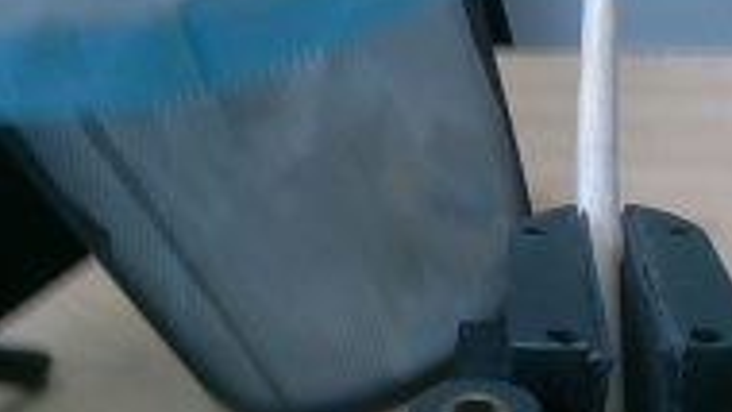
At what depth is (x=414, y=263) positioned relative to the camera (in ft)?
1.15

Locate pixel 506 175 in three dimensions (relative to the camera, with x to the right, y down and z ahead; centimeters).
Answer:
(6.6, -1.4, 38.7)

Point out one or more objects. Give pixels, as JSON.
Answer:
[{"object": "thin wooden stick", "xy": [599, 67]}]

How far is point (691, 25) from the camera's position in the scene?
5.485ft

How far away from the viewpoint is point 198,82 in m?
0.25

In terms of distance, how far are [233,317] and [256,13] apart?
146 millimetres

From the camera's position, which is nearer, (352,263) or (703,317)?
(703,317)

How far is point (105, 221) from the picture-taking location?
342 mm

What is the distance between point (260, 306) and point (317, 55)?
0.339ft

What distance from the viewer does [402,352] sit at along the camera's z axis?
0.36 meters

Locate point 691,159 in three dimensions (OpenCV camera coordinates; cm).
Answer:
(18.1, -2.6, 44.3)

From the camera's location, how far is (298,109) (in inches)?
12.16

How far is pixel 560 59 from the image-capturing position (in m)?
0.62

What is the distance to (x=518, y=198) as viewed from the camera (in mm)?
397

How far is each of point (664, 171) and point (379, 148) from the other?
196mm

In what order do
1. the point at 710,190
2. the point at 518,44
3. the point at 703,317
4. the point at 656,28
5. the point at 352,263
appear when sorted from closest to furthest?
1. the point at 703,317
2. the point at 352,263
3. the point at 710,190
4. the point at 656,28
5. the point at 518,44

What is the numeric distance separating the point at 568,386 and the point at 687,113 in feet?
1.49

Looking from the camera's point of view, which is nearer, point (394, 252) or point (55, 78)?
point (55, 78)
